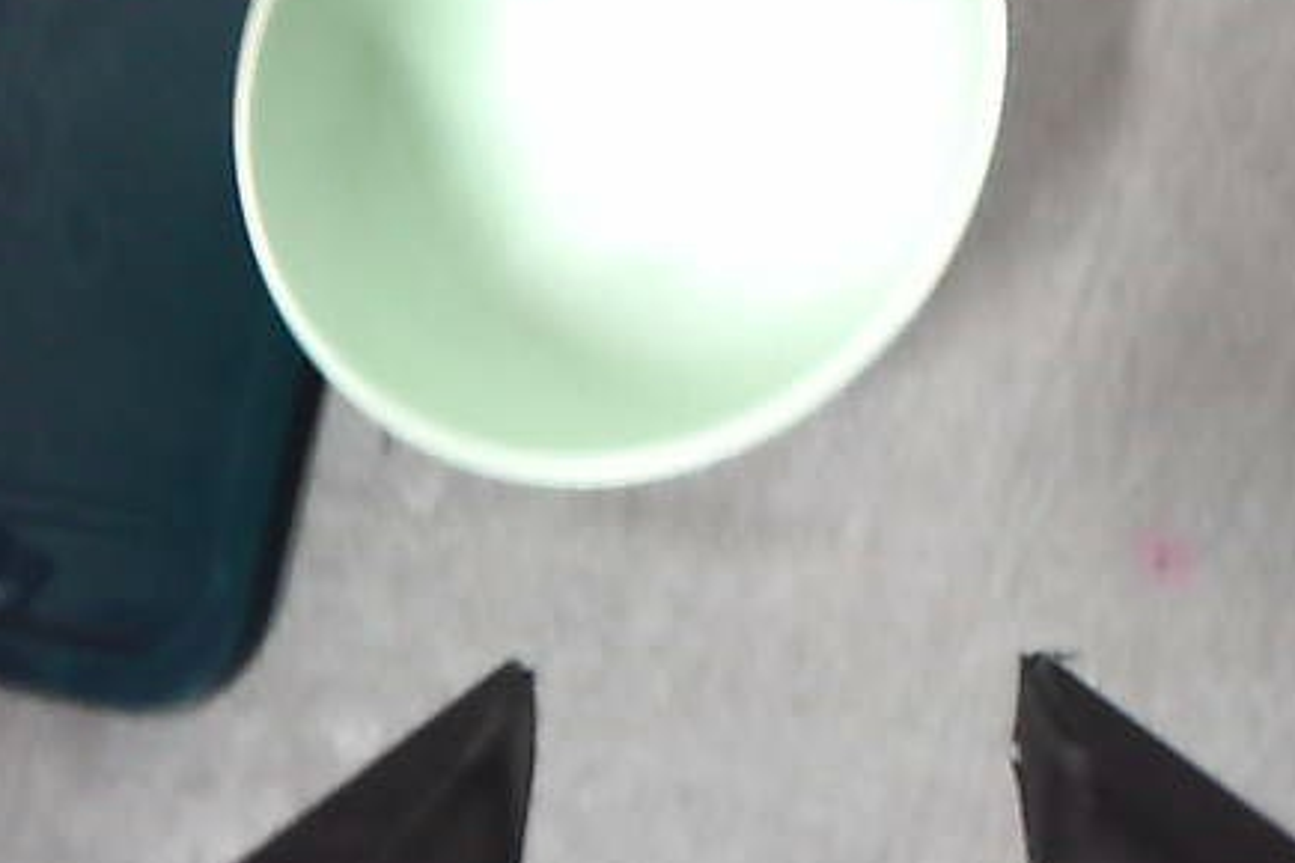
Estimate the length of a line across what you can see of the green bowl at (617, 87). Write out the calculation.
Physical size ≈ 13.4 cm
Opposite edges: (236, 86), (1004, 86)
Apparent size = 1004 − 236 = 768 px
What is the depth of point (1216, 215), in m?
0.253
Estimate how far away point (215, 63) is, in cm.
30.5
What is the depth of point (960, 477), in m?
0.256
